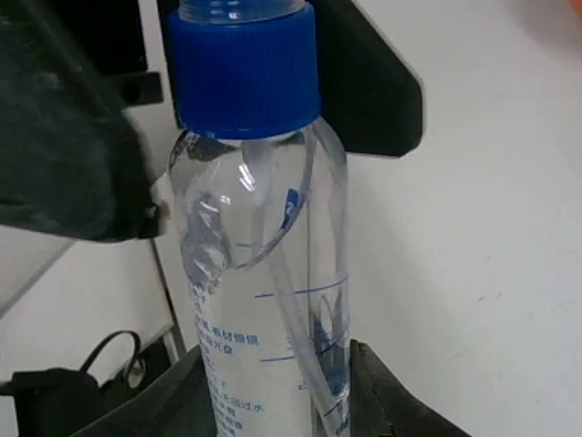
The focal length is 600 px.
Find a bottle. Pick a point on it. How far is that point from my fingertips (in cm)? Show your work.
Where the fingertips would meet: pixel (285, 356), depth ~ 14.9 cm
Bottle: pixel (258, 169), depth ~ 9.1 cm
Forward = object depth - fingertip depth = 9.1 - 14.9 = -5.8 cm
Right of the fingertips ~ -0.2 cm
Down from the fingertips ~ -3.6 cm
Total distance = sqrt(forward**2 + right**2 + down**2) = sqrt((-5.8)**2 + (-0.2)**2 + (-3.6)**2) = 6.8 cm
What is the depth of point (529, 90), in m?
0.404
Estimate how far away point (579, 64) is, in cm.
38.8
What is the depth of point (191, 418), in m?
0.107
